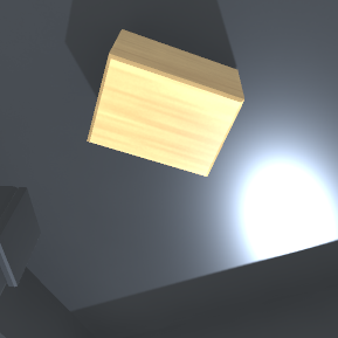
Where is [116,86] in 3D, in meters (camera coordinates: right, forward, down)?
(-0.016, 0.119, -0.025)

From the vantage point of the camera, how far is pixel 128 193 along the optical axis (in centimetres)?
17.9

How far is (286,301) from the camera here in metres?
0.22

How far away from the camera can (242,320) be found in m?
0.22

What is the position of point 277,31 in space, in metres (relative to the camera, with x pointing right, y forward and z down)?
(0.038, 0.132, -0.048)

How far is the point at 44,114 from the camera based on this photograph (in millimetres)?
157

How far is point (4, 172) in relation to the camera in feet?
0.58

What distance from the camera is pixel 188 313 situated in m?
0.23

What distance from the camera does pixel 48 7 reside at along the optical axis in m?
0.13

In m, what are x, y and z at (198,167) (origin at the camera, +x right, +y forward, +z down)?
(0.010, 0.136, -0.001)

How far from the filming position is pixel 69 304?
0.23 meters

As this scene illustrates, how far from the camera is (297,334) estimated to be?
0.656ft
